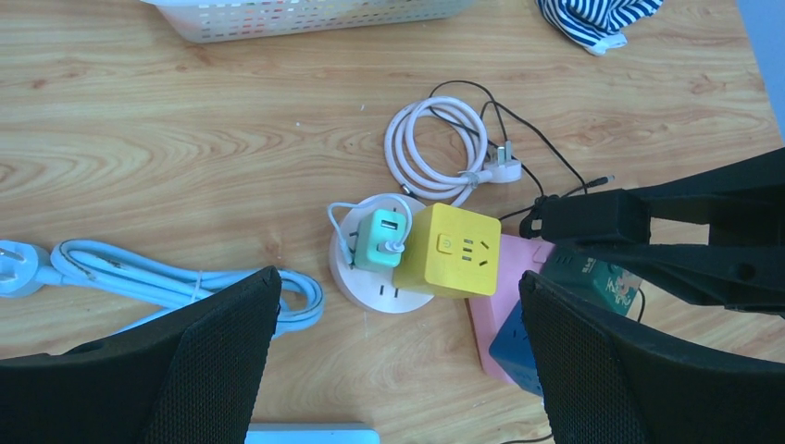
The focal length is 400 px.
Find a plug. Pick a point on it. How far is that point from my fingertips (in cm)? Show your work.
Where the fingertips would meet: at (397, 275), depth ≈ 14.9 cm
Plug: at (28, 272), depth ≈ 25.0 cm
Forward = object depth − fingertip depth = 25.0 − 14.9 = 10.1 cm
Right of the fingertips ≈ -23.4 cm
Down from the fingertips ≈ 1.1 cm
Total distance = √(forward² + right² + down²) = √(10.1² + (-23.4)² + 1.1²) = 25.5 cm
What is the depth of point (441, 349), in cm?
36.0
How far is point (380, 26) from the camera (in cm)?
40.4
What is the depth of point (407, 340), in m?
0.351
